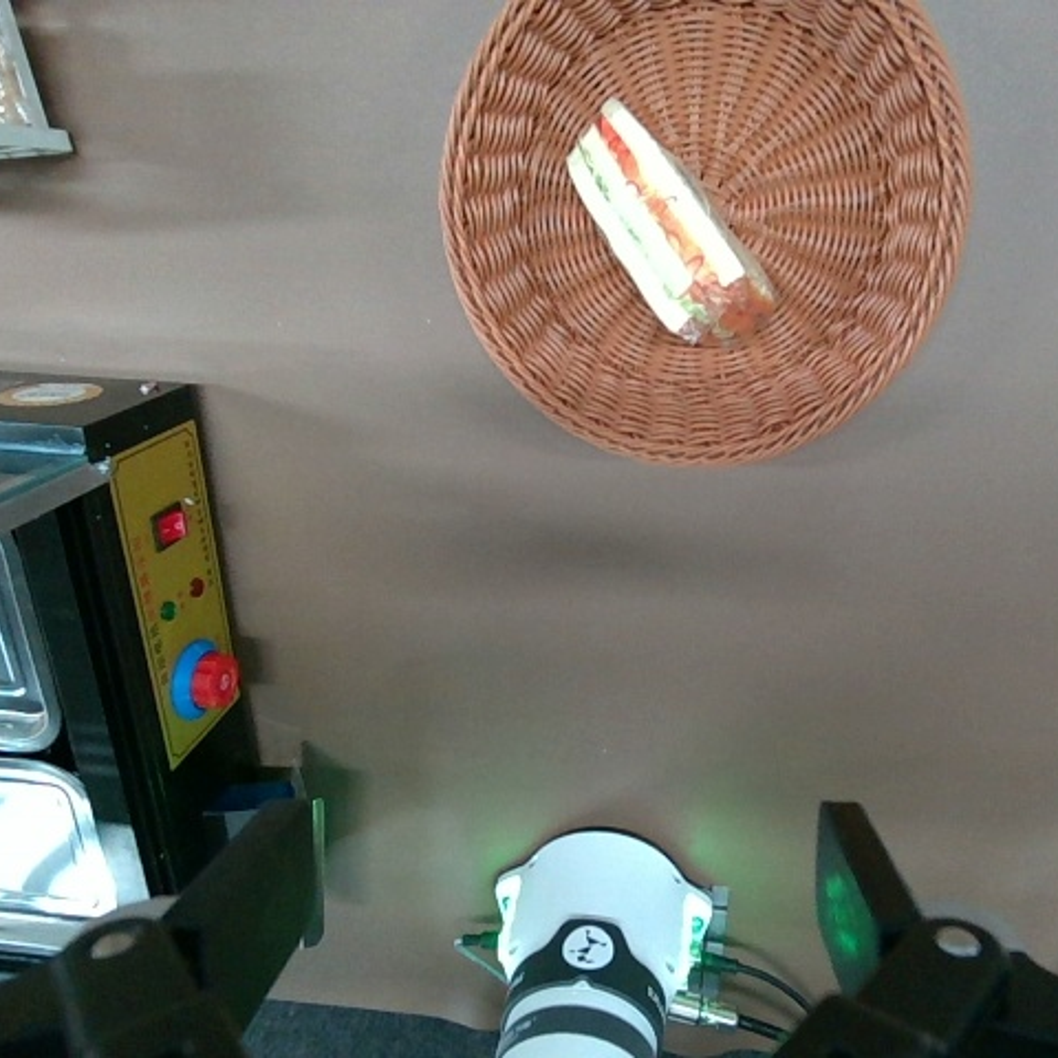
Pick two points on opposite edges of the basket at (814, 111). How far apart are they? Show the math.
Real size ≈ 29.0 cm
Edge pixels: (446, 232), (962, 232)
Size in pixels = 962 − 446 = 516 px
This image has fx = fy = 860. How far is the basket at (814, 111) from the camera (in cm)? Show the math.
Depth = focal length × real size / size in pixels = 860 × 29.0 / 516 = 48.3 cm
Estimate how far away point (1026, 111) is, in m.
0.49
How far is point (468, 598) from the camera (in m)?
0.65
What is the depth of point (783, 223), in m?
0.51
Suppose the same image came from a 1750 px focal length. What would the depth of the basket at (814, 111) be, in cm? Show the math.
Depth = focal length × real size / size in pixels = 1750 × 29.0 / 516 = 98.4 cm
